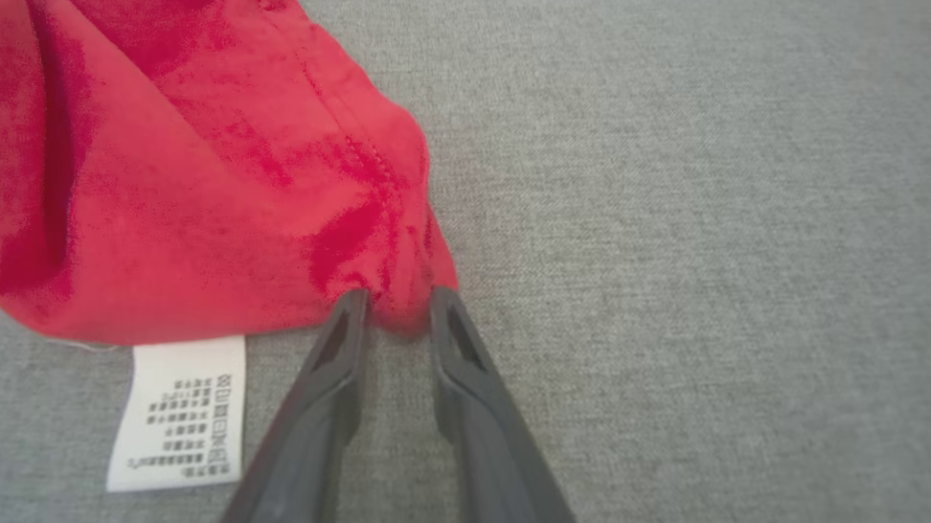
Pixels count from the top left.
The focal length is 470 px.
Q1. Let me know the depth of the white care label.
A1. Approx. 9.9cm.

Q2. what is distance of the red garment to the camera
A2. Approx. 11.6cm.

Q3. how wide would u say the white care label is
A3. Approx. 2.7cm.

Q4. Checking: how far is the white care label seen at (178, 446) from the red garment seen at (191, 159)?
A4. Approx. 6.9cm.

